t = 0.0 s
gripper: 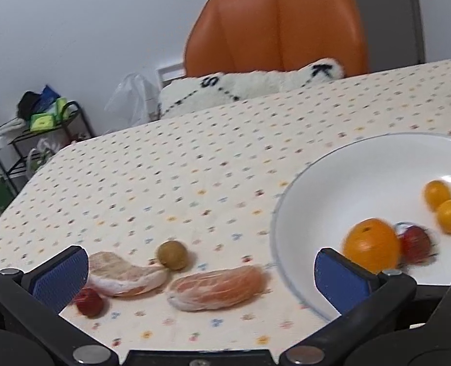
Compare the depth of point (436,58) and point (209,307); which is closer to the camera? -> Point (209,307).
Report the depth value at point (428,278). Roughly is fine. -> 22 cm.
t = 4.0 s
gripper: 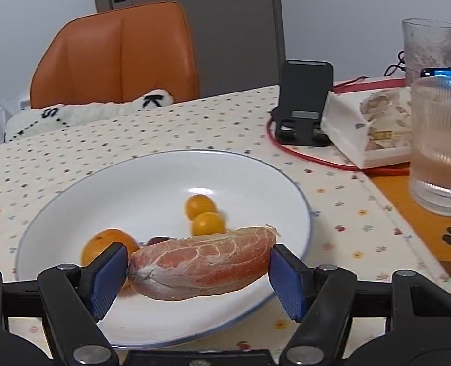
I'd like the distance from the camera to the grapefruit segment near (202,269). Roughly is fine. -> 12 cm.
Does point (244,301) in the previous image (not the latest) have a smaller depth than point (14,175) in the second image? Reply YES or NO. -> YES.
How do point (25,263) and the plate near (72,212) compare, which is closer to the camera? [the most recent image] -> Point (25,263).
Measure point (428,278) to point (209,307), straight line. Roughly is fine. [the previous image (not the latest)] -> 16 cm.
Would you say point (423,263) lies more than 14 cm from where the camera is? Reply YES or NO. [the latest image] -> YES.
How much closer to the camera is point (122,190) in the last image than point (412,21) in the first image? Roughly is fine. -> 119 cm.
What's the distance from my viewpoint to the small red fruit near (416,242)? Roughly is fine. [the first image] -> 22 cm.
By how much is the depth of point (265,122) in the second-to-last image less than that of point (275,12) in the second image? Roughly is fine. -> 118 cm.
